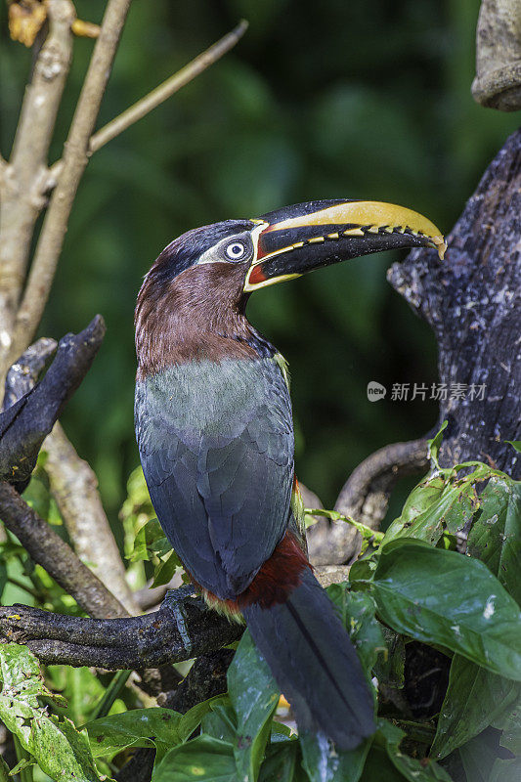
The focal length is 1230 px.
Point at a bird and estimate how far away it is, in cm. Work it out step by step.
Location: (252, 438)
Opposite edges: (233, 223), (299, 731)
Span in pixels = √((299 - 233)² + (731 - 223)²) = 512 px
Physical span ≈ 29.0 cm
Distance from the camera = focal length × physical span / span in pixels = 1230 × 29.0 / 512 = 69.7 cm
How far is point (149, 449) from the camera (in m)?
0.703
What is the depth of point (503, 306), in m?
0.783
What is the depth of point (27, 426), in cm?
70.8
